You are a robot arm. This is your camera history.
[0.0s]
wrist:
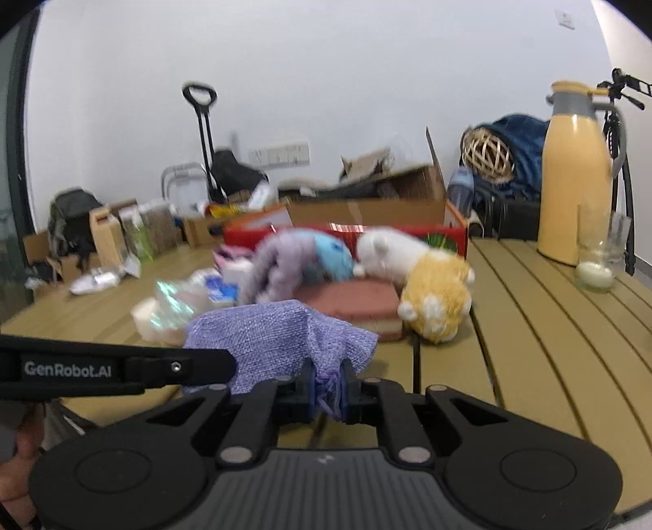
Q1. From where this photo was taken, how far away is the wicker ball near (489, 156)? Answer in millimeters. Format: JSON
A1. {"value_mm": 819}

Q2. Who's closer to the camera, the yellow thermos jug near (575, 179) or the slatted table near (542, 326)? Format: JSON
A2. {"value": "slatted table"}

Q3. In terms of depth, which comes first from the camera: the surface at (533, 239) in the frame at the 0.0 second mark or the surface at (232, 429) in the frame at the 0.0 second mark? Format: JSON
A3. {"value": "surface at (232, 429) in the frame at the 0.0 second mark"}

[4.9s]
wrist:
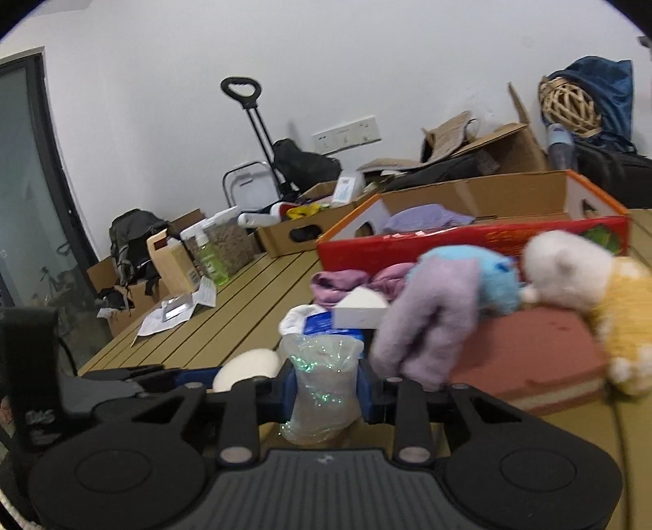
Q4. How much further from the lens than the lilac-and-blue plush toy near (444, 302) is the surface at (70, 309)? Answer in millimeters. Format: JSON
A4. {"value_mm": 1433}

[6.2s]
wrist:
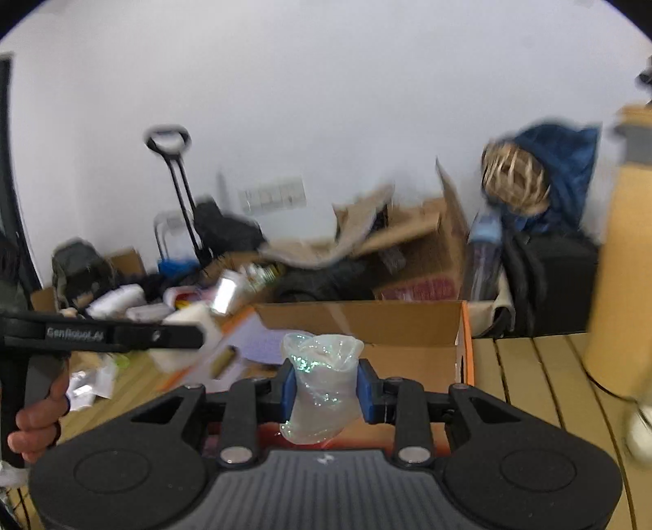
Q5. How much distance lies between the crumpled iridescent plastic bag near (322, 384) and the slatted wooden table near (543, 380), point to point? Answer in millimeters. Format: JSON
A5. {"value_mm": 302}

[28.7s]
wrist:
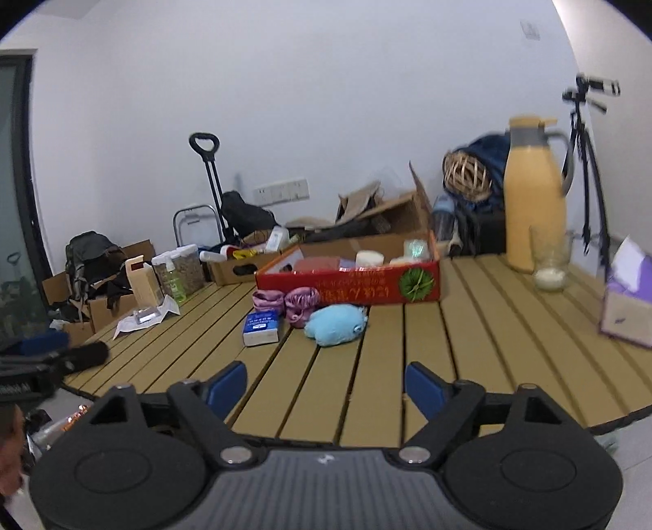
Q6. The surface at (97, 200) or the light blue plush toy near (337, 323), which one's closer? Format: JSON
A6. {"value": "light blue plush toy near (337, 323)"}

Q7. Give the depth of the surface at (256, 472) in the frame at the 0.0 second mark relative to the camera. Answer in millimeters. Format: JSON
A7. {"value_mm": 47}

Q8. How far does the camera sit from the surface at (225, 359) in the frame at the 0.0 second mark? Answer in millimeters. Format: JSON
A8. {"value_mm": 148}

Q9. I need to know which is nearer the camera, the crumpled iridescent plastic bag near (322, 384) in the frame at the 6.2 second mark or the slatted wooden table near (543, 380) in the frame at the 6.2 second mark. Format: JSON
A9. {"value": "crumpled iridescent plastic bag"}

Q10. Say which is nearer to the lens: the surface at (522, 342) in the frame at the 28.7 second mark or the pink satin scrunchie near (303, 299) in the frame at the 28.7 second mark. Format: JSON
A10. {"value": "surface at (522, 342) in the frame at the 28.7 second mark"}

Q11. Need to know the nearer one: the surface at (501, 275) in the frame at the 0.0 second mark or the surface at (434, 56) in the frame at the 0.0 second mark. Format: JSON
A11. {"value": "surface at (501, 275) in the frame at the 0.0 second mark"}

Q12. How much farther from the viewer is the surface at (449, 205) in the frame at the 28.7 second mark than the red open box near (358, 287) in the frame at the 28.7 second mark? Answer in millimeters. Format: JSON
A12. {"value_mm": 330}

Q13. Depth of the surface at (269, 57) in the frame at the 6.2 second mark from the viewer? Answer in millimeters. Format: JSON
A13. {"value_mm": 846}

